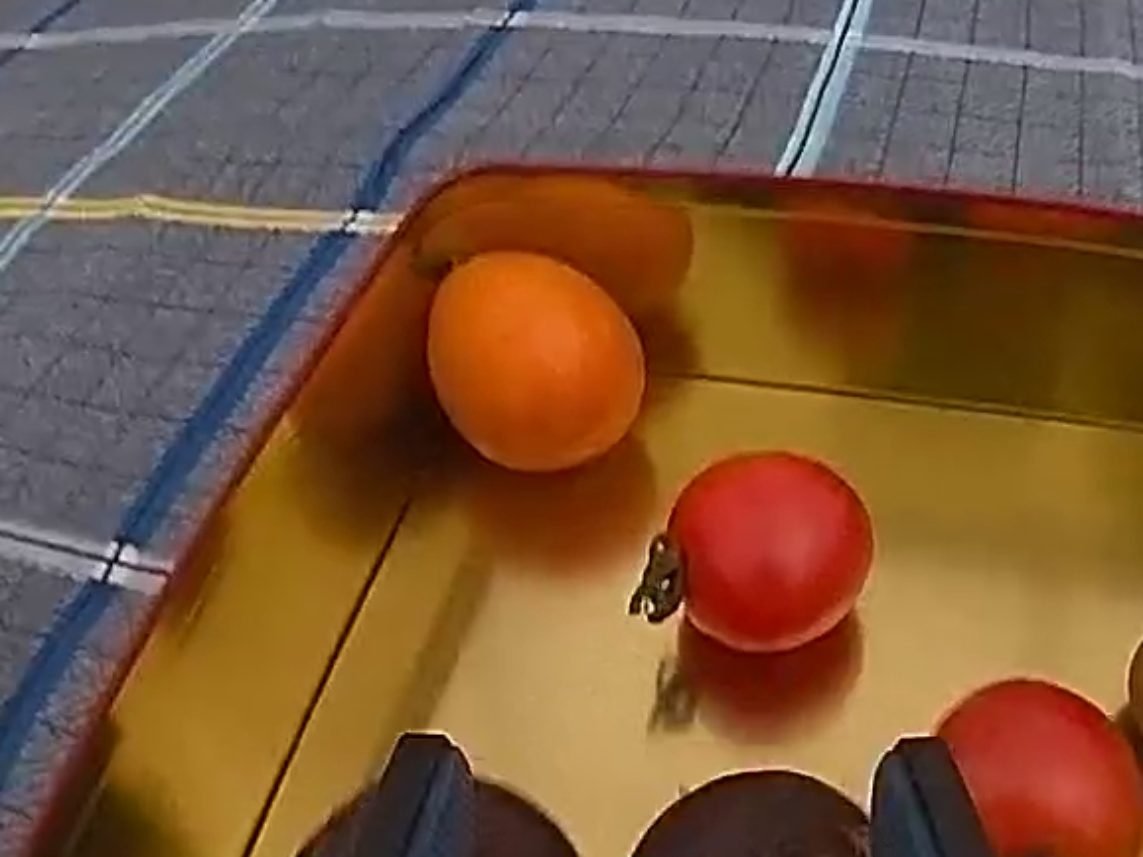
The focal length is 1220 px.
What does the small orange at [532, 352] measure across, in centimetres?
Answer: About 3.7 centimetres, judging by the image.
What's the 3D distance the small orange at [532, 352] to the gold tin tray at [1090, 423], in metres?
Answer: Close to 0.104 metres.
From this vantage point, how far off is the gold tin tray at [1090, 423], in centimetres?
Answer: Looks like 22.0 centimetres.
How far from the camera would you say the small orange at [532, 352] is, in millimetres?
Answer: The small orange at [532, 352] sits about 202 millimetres away.
